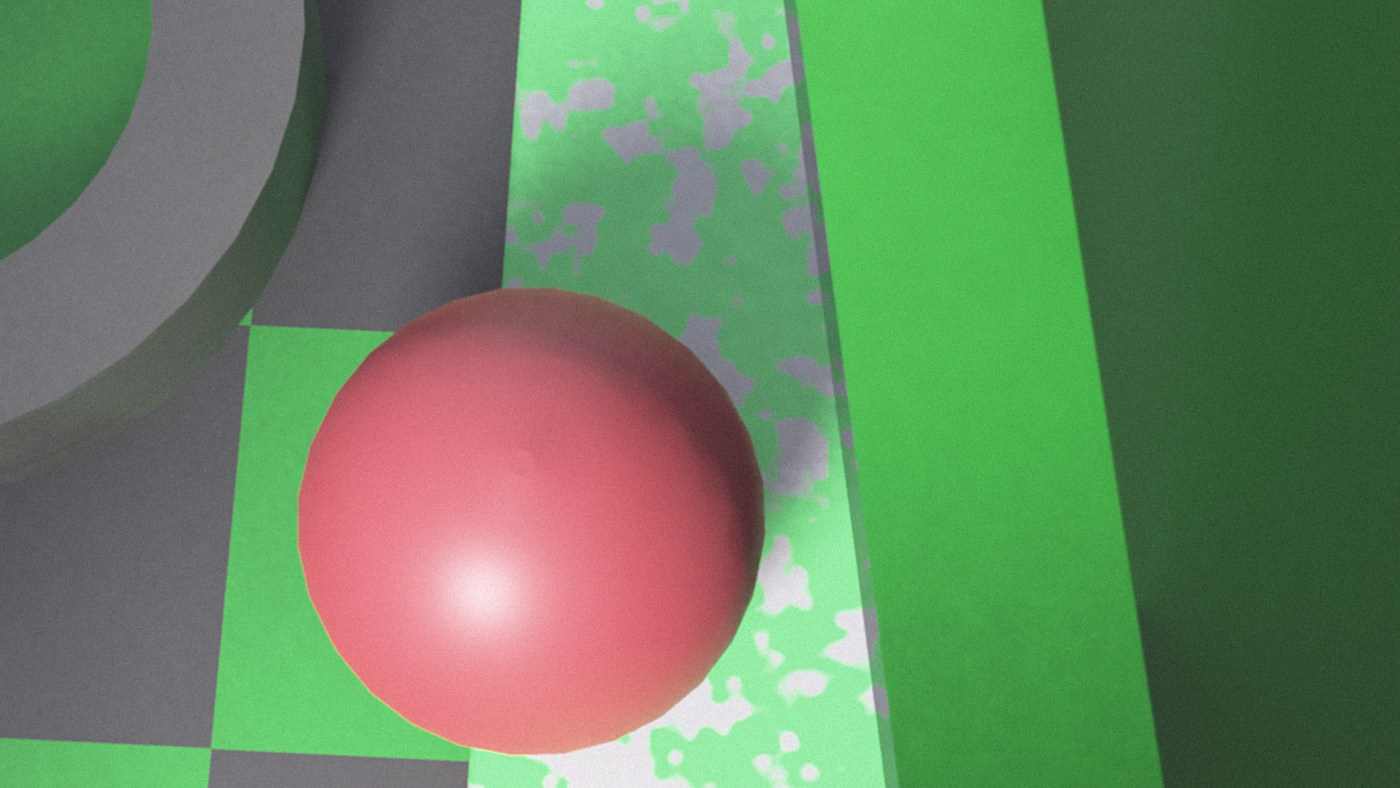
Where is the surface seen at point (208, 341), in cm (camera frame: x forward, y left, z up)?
(38.3, 6.5, 0.7)

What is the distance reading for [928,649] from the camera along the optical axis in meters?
1.13

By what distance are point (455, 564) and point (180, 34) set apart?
0.298 feet

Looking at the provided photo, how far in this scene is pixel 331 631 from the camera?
1.128 feet

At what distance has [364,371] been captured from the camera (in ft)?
1.13

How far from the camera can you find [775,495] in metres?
0.39

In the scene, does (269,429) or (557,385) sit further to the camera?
(269,429)

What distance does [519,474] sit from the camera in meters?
0.33

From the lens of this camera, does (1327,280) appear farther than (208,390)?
Yes

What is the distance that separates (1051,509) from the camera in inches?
45.02

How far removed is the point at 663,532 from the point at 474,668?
1.05 inches

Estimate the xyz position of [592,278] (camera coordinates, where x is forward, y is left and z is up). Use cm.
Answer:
(39.2, 1.5, 1.6)

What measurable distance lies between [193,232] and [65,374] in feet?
0.08

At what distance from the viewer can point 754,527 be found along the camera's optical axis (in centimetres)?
34.4

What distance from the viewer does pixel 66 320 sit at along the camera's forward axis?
0.36m

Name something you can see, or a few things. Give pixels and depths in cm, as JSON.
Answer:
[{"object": "ball", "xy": [531, 521], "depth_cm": 32.5}]

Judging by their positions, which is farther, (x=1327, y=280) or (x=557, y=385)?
(x=1327, y=280)

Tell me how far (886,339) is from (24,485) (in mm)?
796
